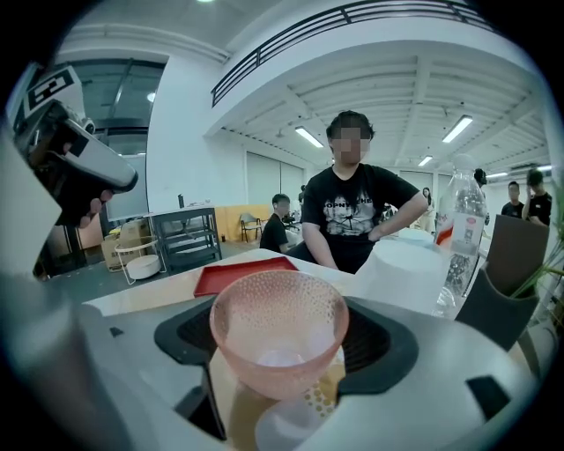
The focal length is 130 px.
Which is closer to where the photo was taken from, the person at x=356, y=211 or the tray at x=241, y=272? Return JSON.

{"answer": "tray"}

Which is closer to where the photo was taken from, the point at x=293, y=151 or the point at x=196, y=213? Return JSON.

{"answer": "point at x=196, y=213"}

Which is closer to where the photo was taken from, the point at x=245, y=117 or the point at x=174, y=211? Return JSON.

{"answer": "point at x=174, y=211"}

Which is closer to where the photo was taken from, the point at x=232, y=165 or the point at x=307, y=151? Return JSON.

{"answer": "point at x=232, y=165"}

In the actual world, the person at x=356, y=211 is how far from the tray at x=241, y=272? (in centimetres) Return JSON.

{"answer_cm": 54}

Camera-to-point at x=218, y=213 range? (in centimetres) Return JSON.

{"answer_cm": 294}

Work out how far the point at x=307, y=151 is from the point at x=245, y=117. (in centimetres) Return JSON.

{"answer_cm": 275}

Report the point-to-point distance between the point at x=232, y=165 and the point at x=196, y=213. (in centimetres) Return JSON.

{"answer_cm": 223}

